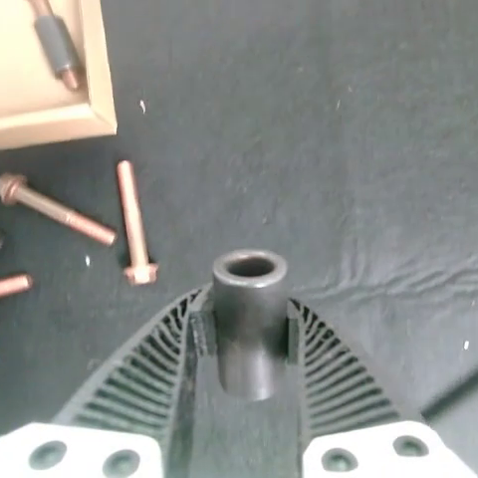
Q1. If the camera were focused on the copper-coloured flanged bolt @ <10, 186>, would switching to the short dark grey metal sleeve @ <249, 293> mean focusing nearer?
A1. Yes.

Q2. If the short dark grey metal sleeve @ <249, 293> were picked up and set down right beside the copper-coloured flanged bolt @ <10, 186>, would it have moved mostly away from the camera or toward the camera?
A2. Away from the camera.

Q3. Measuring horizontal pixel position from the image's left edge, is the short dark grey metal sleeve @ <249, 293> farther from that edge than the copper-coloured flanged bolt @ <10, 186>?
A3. Yes.

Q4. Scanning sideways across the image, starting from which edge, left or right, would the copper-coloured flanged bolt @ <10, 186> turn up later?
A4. Right.

